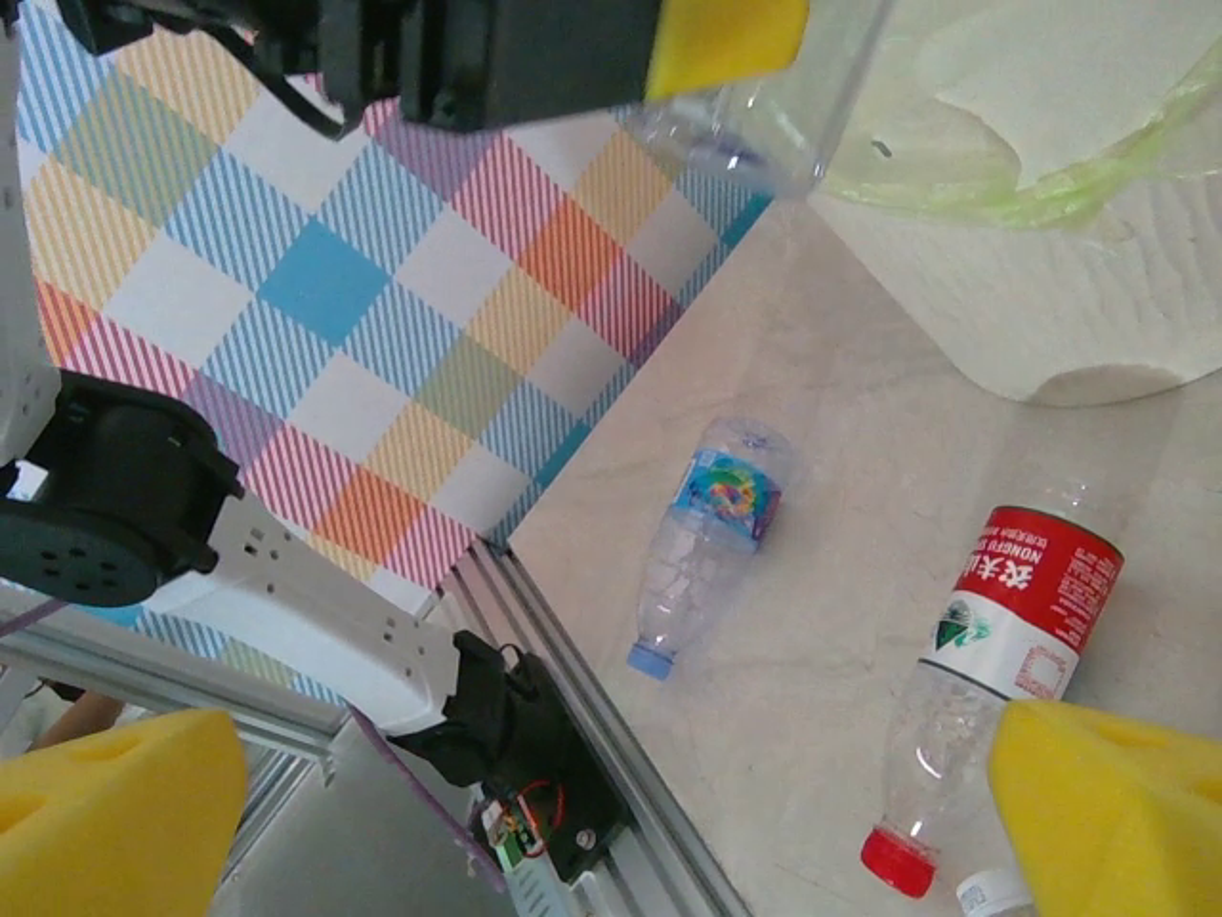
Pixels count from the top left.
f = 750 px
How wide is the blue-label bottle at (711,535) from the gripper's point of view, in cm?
6.9
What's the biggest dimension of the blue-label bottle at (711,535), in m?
0.197
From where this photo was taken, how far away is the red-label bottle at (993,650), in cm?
34.9
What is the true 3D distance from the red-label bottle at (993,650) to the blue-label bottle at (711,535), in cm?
21.2
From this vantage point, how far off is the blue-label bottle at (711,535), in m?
0.528
